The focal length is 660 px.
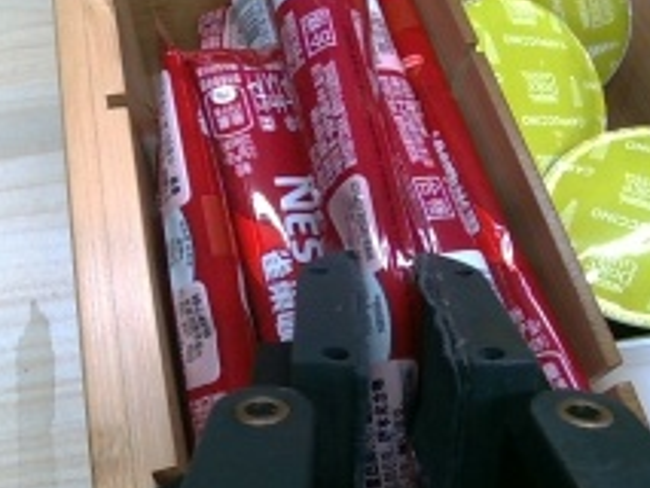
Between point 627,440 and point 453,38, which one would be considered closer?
point 627,440

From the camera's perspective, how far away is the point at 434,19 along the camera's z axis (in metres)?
0.15

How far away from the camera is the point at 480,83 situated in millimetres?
133

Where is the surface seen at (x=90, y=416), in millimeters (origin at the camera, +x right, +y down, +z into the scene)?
(-35, 25, 97)

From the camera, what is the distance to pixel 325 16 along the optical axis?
0.11 metres

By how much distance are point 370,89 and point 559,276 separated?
0.148ft

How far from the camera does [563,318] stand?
11.2 centimetres

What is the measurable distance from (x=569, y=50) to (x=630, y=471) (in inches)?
5.70

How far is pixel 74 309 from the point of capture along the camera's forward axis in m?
0.18

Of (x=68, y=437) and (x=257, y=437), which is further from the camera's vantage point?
(x=68, y=437)

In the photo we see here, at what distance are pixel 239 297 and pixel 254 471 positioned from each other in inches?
2.04

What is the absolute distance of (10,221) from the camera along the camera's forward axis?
19.6 centimetres

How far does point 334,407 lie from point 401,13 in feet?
0.36

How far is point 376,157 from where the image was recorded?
99mm

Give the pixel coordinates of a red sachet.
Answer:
(376, 416)

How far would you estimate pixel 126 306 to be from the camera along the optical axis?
0.10 meters

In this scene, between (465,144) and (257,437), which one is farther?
(465,144)

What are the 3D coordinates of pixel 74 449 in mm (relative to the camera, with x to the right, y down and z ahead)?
(-63, 52, 165)
